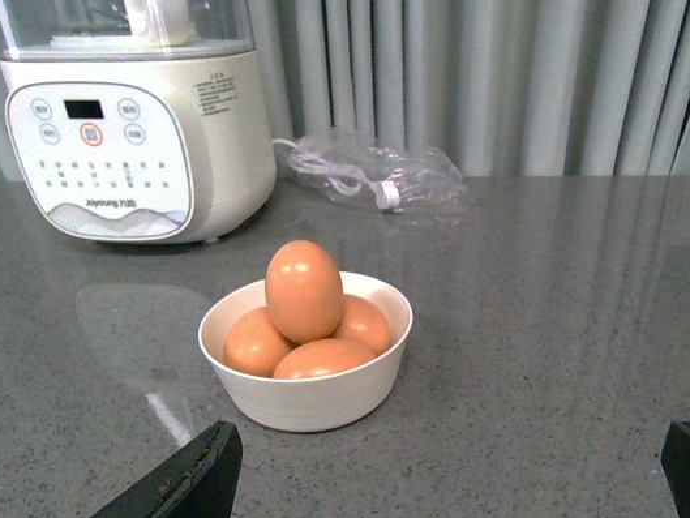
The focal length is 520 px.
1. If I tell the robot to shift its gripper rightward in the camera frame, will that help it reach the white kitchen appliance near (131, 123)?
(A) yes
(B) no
(B) no
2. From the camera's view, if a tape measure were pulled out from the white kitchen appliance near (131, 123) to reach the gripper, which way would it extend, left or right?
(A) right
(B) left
(A) right
